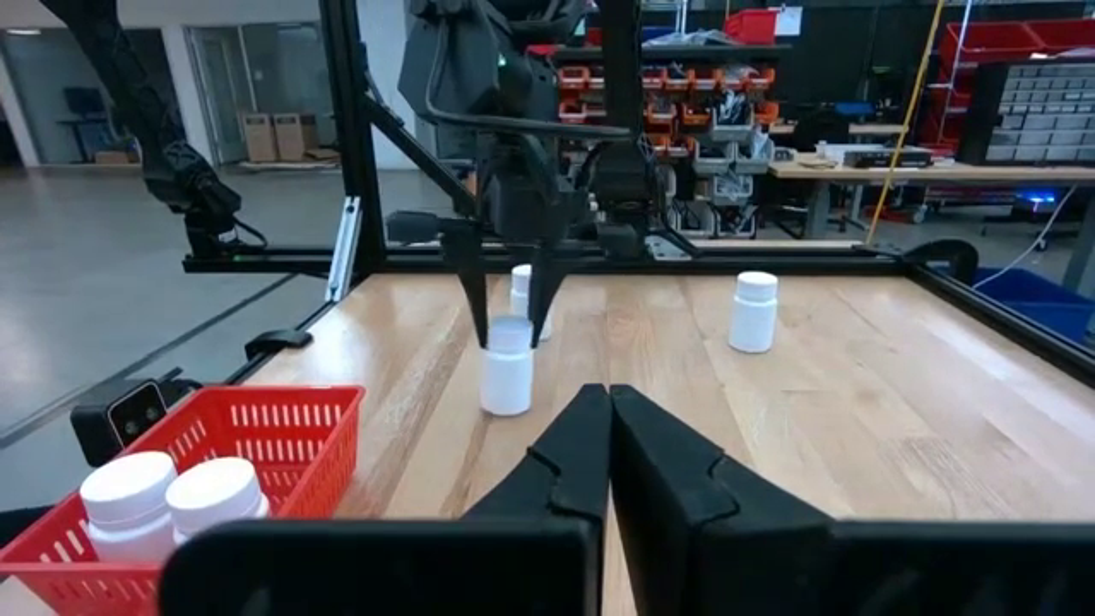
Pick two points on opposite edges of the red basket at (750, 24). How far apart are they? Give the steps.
Actual size ≈ 19.5 cm
Opposite edges: (724, 26), (774, 26)
Apparent size = 774 - 724 = 50 px
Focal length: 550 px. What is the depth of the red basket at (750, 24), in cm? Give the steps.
Distance from the camera = focal length × actual size / apparent size = 550 × 19.5 / 50 = 214.5 cm
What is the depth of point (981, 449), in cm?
37.7
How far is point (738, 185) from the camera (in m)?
2.338
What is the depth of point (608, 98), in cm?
64.3
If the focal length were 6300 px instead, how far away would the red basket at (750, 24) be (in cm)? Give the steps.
Distance from the camera = focal length × actual size / apparent size = 6300 × 19.5 / 50 = 2457.0 cm
